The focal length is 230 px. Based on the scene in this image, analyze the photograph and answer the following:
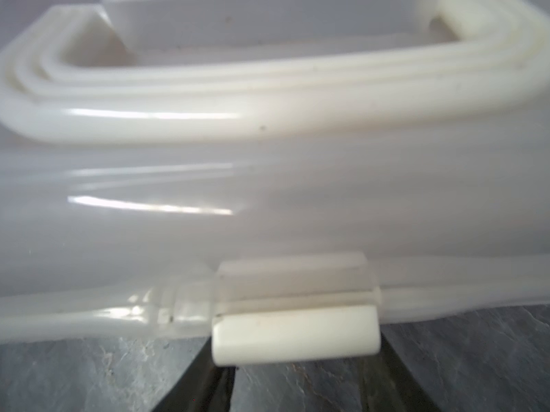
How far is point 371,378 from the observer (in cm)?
8.1

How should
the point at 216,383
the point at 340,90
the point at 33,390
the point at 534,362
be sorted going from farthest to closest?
1. the point at 33,390
2. the point at 534,362
3. the point at 216,383
4. the point at 340,90

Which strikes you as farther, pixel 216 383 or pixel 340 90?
pixel 216 383

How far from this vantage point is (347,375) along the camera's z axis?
12.7 cm

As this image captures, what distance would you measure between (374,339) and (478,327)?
0.366 ft

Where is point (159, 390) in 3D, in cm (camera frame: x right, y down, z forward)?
(-6.4, 9.7, 13.7)

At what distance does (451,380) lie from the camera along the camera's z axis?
4.72 inches

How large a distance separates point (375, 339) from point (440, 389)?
95 millimetres

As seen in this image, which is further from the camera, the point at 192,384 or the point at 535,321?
the point at 535,321

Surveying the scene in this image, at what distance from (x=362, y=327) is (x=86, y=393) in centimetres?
16.4

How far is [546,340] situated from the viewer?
0.396 feet

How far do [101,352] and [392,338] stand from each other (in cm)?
17.4

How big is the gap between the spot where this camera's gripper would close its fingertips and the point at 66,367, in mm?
145

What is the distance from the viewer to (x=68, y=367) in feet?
0.484

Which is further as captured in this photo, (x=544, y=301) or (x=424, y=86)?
(x=544, y=301)

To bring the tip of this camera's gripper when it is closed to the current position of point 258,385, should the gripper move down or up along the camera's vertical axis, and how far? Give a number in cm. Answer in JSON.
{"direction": "down", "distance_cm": 4.4}

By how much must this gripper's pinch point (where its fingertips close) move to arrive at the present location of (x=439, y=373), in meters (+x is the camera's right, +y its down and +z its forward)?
(0.083, 0.037, 0.026)

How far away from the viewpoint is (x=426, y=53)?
2.00 inches

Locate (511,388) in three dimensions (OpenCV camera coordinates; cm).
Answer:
(12.5, 9.0, 11.5)

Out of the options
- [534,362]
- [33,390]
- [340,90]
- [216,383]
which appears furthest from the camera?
[33,390]

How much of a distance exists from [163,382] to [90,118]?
0.140 m

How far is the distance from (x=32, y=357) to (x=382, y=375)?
0.200 m

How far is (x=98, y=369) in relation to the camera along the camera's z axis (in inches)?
5.70

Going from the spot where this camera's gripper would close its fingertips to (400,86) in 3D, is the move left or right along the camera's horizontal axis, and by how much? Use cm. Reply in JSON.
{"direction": "right", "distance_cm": 2.1}

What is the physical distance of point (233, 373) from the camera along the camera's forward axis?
0.314ft

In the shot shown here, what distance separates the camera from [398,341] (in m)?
0.130

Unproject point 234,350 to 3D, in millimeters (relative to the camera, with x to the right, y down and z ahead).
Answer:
(-11, 38, 68)
